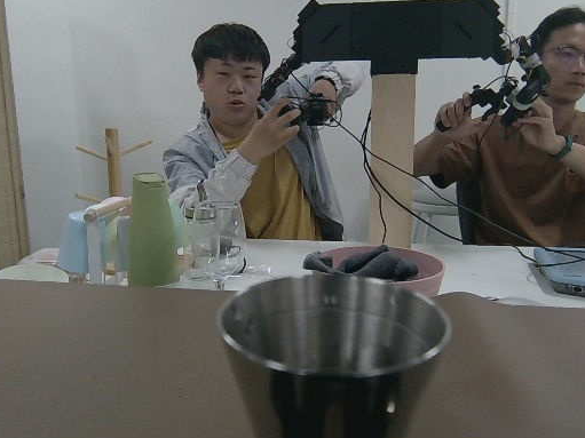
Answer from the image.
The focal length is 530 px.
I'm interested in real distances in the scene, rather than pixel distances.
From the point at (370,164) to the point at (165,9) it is 173.7 cm.
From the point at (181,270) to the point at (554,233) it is 120.0 cm.
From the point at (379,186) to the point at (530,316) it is 64.0 cm.
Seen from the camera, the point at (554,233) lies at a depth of 154.7 cm.
